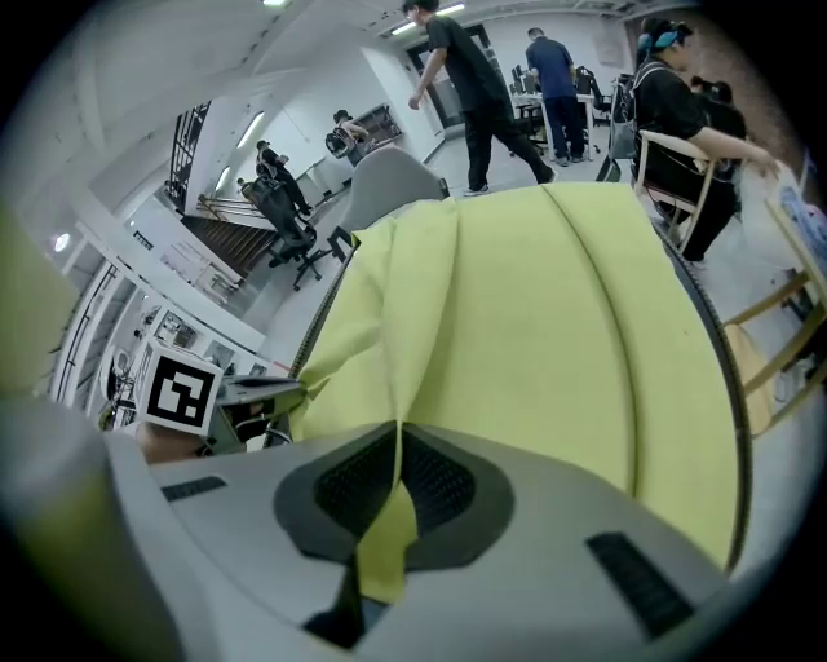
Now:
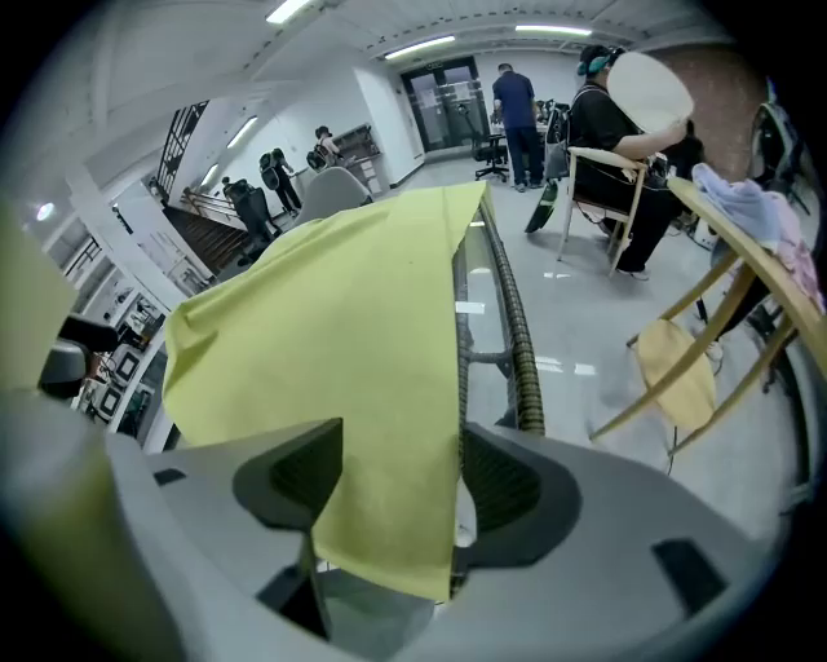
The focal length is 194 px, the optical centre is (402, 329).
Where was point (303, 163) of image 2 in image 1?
[321, 152]
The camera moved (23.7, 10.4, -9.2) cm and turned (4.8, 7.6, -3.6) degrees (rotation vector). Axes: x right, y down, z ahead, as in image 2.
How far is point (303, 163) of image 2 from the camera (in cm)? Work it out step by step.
Same point in image 1: (321, 152)
Lens distortion: too large to triangulate
Depth ≈ 305.4 cm
